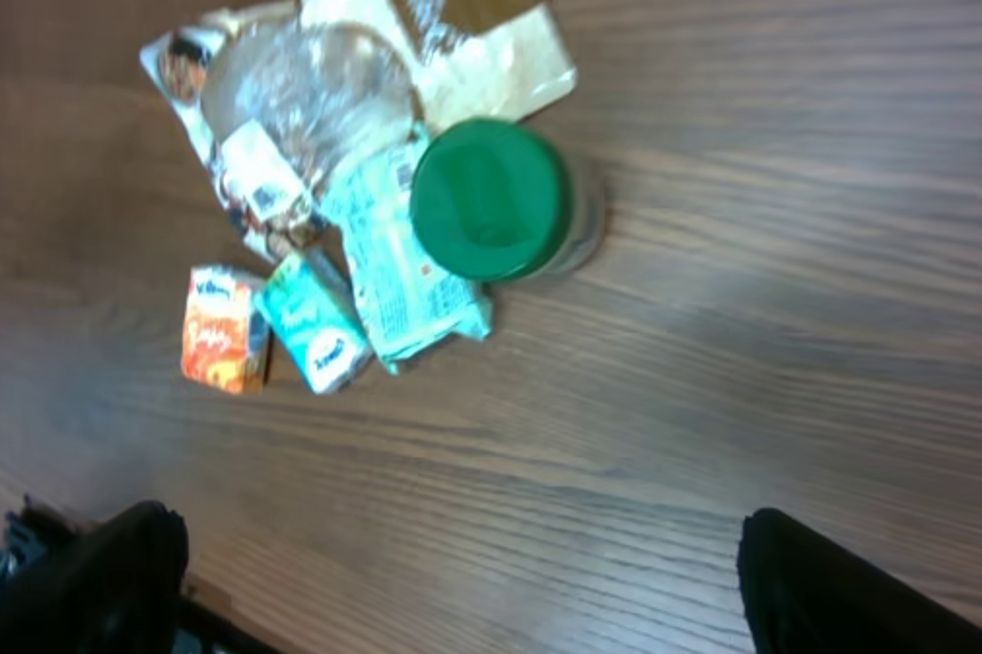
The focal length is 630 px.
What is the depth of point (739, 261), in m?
0.29
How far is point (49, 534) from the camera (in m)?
0.52
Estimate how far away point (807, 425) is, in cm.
28.4
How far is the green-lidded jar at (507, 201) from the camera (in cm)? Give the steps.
Actual size ≈ 6.2 cm
Endpoints: (507, 123), (507, 281)
Apparent size = 281 - 123 = 158 px
Depth = focal length · actual size / apparent size = 630 · 6.2 / 158 = 24.7 cm
